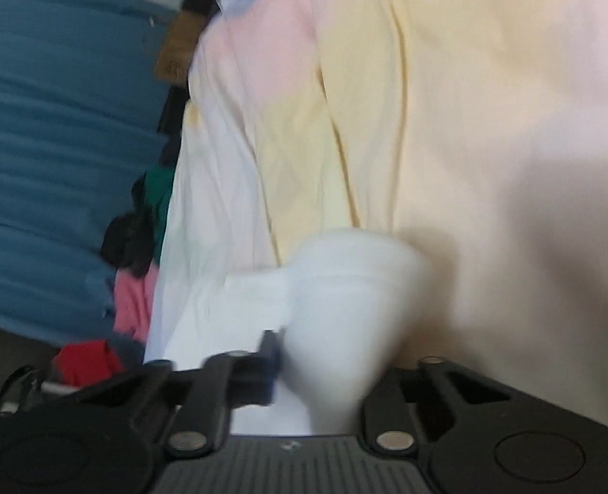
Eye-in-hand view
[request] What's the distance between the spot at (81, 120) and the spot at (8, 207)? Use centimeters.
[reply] 46.3
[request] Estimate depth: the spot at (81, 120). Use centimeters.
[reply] 114.8
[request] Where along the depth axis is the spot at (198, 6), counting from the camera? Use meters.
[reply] 1.090
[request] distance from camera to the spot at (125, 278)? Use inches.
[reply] 41.2
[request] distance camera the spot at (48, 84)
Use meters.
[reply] 1.053
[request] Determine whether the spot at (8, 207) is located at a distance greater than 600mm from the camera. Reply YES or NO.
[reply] YES
